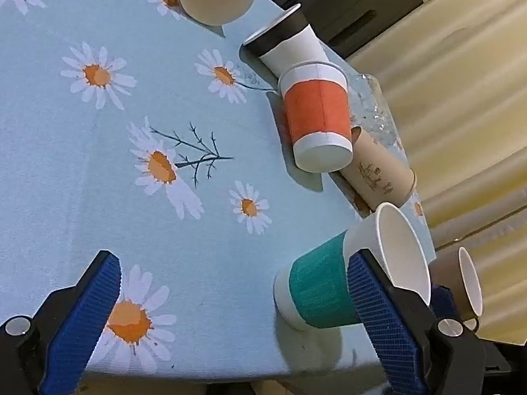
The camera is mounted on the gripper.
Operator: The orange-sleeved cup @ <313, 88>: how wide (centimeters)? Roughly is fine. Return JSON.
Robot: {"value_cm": 6}
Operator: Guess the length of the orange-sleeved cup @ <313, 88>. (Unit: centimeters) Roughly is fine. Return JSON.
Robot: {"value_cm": 11}
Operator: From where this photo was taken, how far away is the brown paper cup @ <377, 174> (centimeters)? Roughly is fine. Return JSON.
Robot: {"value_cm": 35}
